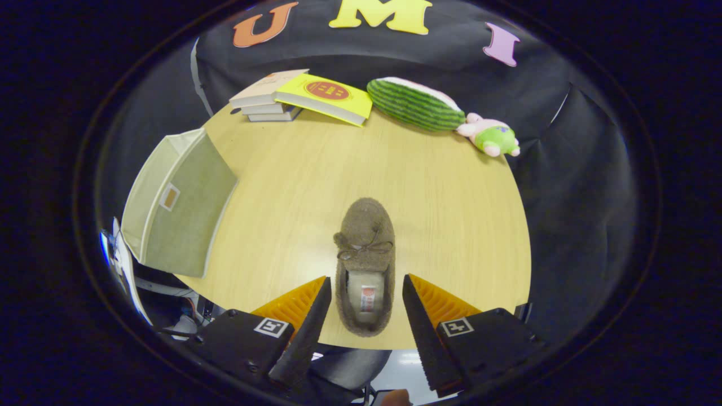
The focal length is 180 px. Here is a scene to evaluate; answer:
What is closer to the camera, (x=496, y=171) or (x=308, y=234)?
(x=308, y=234)

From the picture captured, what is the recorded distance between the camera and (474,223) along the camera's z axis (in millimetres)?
338

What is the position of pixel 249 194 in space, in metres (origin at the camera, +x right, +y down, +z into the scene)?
(-0.254, -0.038, 0.341)

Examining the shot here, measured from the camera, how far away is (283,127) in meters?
0.452

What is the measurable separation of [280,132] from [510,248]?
0.680 metres

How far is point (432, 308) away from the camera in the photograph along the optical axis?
0.093 metres

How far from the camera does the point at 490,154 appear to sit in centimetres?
41.0

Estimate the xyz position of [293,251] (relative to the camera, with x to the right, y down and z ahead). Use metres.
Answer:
(-0.128, 0.082, 0.293)

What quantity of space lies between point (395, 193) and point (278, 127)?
0.415 metres

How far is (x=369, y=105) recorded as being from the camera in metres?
0.465

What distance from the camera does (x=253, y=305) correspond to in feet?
0.773

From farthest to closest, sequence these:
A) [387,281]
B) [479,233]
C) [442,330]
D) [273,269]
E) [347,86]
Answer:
[347,86]
[479,233]
[273,269]
[387,281]
[442,330]

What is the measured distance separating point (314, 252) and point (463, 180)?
1.224 feet

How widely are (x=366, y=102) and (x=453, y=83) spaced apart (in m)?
0.402

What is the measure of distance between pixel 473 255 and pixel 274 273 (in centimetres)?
36.5

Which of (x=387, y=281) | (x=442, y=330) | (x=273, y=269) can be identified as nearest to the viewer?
(x=442, y=330)

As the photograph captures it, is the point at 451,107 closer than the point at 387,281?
No

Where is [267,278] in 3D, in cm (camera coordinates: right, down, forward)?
(-17.2, 13.4, 26.5)

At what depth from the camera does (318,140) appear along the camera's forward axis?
0.428 meters

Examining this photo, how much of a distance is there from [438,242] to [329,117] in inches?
19.17

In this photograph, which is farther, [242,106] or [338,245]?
[242,106]

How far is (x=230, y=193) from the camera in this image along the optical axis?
33.5 cm

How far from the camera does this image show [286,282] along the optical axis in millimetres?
265
